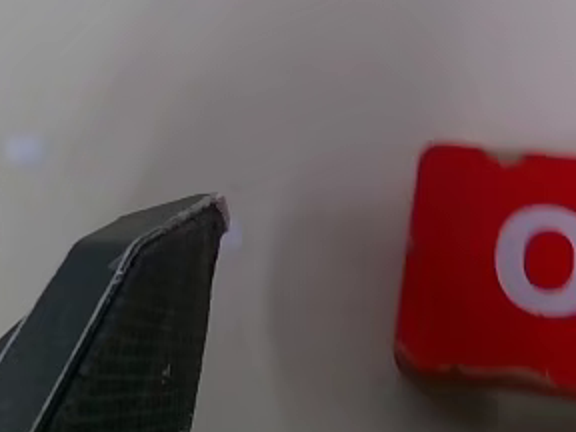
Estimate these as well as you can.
Estimate how far point column 563, row 209 lies from point column 429, row 21 in the physical scene. -> 3.9 cm.
Work out which of point column 429, row 21 and point column 83, row 421 is closer to the camera. -> Point column 83, row 421.
Let me know the depth of point column 5, row 241. -> 11.0 cm.
